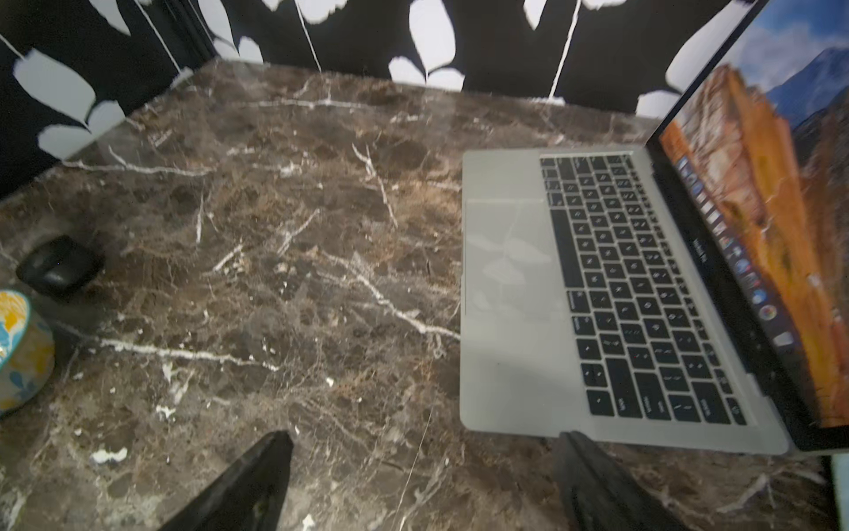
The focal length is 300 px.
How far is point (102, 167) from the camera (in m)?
0.46
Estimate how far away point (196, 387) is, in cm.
26.1
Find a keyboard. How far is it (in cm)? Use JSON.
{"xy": [652, 373], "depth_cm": 22.6}
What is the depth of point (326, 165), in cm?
40.8
